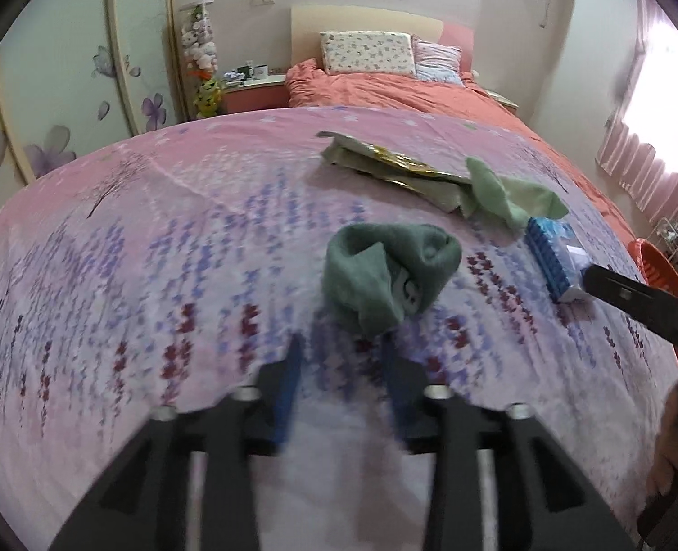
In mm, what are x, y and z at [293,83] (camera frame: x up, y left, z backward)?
(1152, 277, -1350)

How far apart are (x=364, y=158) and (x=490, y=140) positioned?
243mm

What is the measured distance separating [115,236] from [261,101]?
1.785 meters

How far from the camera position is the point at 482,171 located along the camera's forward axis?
17.7 centimetres

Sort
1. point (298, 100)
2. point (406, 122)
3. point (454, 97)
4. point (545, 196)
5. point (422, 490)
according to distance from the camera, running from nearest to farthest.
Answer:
1. point (422, 490)
2. point (545, 196)
3. point (406, 122)
4. point (298, 100)
5. point (454, 97)

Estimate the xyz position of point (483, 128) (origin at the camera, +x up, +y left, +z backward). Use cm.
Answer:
(23.7, -23.2, -35.3)

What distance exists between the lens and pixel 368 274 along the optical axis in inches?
4.23

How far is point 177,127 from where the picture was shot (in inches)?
12.36

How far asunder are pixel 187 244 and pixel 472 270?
192 mm

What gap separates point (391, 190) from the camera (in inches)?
8.40

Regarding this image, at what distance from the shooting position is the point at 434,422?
7.1cm

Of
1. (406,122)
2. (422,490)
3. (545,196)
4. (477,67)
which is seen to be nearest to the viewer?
(422,490)

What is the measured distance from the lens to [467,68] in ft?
5.463

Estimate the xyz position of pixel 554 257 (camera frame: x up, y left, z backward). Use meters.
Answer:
(0.013, -0.155, -0.155)

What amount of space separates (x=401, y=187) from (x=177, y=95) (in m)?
2.235

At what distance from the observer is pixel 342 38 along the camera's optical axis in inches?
53.75

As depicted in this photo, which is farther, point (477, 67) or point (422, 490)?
point (477, 67)

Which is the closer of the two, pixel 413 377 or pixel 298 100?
pixel 413 377

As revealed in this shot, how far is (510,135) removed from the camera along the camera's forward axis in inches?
14.10

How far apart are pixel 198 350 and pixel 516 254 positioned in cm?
22.0

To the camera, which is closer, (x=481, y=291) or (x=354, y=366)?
(x=354, y=366)

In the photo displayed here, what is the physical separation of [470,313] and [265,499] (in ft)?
0.470

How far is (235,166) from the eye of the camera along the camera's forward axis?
23.3cm
